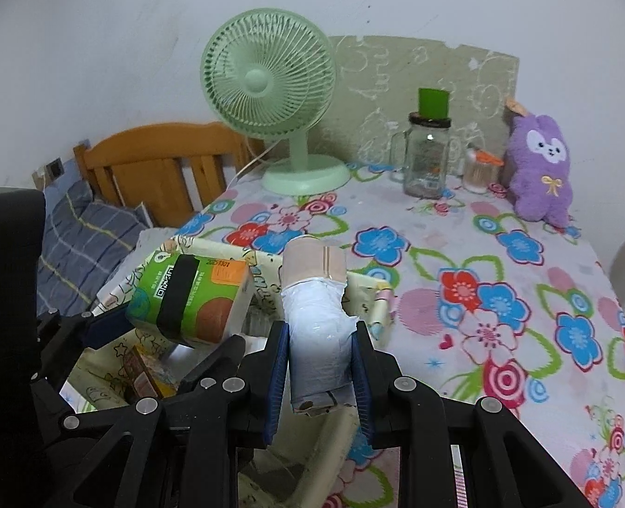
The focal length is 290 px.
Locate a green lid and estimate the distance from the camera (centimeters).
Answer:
(433,104), 37.5 centimeters

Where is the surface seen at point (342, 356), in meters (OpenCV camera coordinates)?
(0.012, 0.041, 0.108)

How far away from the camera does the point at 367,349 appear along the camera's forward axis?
0.098 meters

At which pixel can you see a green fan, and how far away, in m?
[273,96], 0.362 m

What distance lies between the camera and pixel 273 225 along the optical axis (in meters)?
0.430

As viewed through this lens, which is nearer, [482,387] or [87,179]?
[482,387]

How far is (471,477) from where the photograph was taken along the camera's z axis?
0.051 m

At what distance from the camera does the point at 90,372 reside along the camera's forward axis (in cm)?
15.6

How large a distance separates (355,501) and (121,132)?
1.085 meters

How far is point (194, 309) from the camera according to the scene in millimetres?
148

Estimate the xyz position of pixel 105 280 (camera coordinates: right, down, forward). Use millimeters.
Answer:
(-605, 77, 676)

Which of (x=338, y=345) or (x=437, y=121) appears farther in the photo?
(x=437, y=121)

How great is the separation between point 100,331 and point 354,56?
598 mm

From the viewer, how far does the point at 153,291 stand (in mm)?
157

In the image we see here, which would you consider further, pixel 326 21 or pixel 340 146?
pixel 340 146

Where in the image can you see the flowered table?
(482,292)

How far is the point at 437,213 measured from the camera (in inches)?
16.71

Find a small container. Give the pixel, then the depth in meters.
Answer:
[478,171], 0.451 meters

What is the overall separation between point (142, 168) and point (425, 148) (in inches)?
33.78

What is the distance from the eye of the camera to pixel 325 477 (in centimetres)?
9.5

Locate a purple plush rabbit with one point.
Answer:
(541, 167)

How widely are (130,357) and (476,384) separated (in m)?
0.291

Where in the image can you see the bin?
(366,286)
